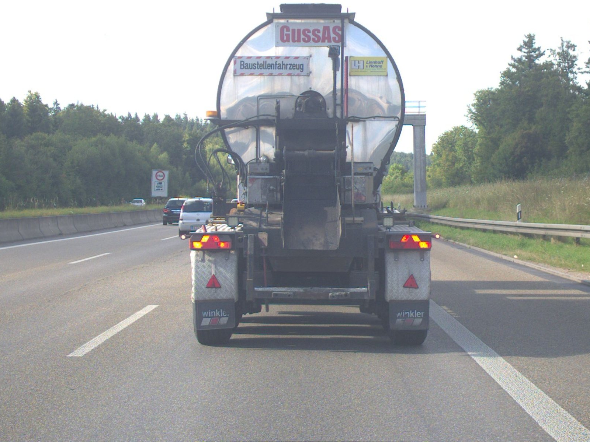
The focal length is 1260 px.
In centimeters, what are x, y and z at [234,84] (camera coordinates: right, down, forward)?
(-63, -142, 1319)

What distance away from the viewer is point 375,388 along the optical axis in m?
10.2

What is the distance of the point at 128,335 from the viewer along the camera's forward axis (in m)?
14.2

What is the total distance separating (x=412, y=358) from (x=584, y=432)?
13.5ft

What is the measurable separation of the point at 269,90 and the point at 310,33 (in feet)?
2.42

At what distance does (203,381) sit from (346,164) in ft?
10.9

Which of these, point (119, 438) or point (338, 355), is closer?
point (119, 438)

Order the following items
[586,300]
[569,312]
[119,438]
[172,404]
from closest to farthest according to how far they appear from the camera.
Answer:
1. [119,438]
2. [172,404]
3. [569,312]
4. [586,300]

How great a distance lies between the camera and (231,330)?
41.2ft

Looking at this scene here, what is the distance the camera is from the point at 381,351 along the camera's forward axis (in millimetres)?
12783

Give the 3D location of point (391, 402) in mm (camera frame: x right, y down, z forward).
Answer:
(720, 1356, 9477)

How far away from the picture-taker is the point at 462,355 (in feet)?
40.3

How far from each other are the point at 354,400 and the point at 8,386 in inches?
112

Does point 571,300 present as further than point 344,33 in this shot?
Yes

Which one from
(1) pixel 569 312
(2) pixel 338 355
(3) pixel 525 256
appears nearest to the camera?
(2) pixel 338 355

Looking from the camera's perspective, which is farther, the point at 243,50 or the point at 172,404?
the point at 243,50

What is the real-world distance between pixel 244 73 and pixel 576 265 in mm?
16652

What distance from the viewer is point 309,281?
15.3 metres

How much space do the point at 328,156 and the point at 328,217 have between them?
2.05 feet

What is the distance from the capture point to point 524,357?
40.8 feet

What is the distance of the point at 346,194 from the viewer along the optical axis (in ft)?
42.4

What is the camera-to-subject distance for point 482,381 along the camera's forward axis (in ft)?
35.0

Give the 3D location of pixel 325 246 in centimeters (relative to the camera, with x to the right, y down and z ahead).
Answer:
(30, 25, 1236)
